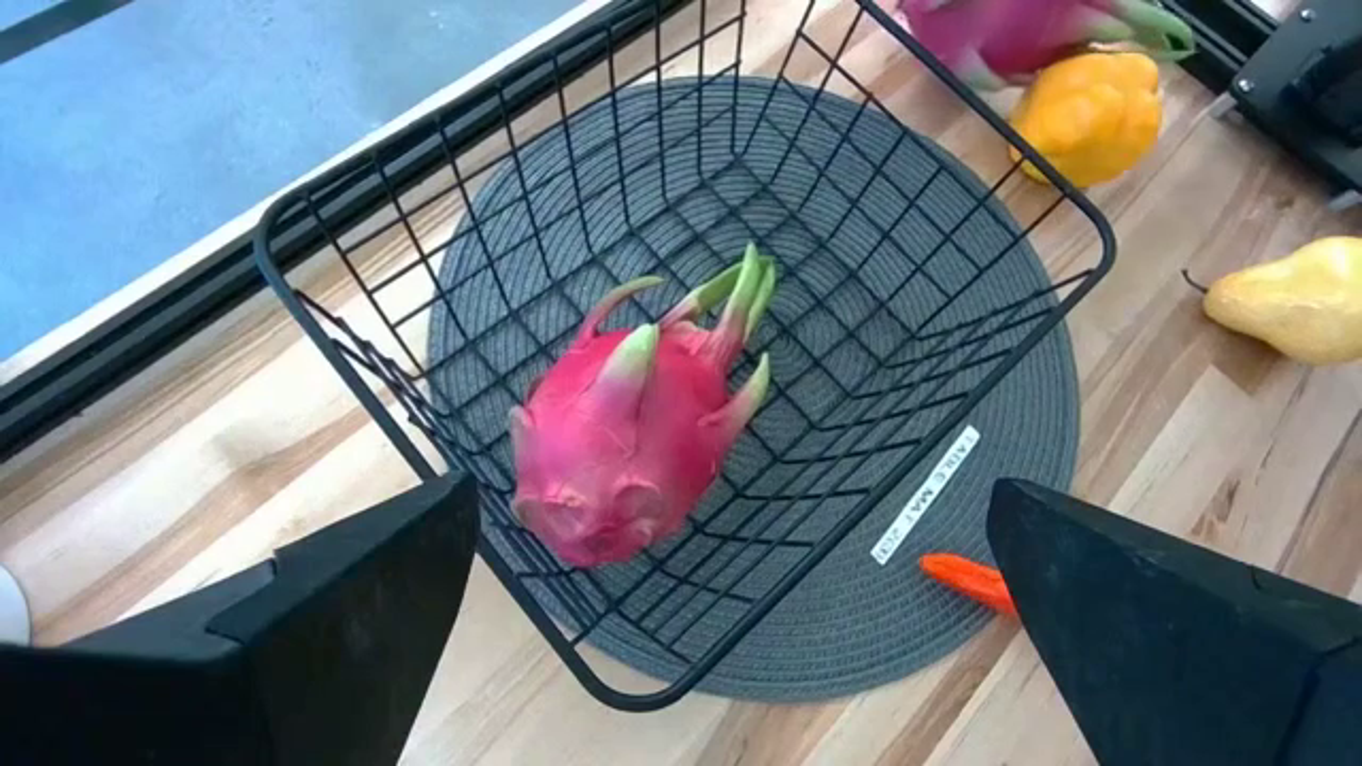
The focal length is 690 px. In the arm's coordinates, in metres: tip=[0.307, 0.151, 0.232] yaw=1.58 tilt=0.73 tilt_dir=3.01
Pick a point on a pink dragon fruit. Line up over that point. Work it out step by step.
Pink dragon fruit: pixel (626, 426)
Spot straight below the gripper: (643, 609)
Error right in the image: about -0.014 m
Error up in the image: about 0.063 m
Image right, in the arm's axes = (cos(yaw), sin(yaw)) = (cos(1.58), sin(1.58)) = (-0.009, 1.000)
Image up, in the arm's axes = (-sin(yaw), cos(yaw)) = (-1.000, -0.009)
Move = error right * image right + error up * image up = -0.014 * (-0.009, 1.000) + 0.063 * (-1.000, -0.009) = (-0.063, -0.015) m
Goal = tip + move = (0.307, 0.151) + (-0.063, -0.015) = (0.244, 0.136) m
Distance to move = sqrt((-0.063)^2 + (-0.015)^2) = 0.065 m
Lined up before moving (within 0.02 m)? 0.065 >= 0.02, so no
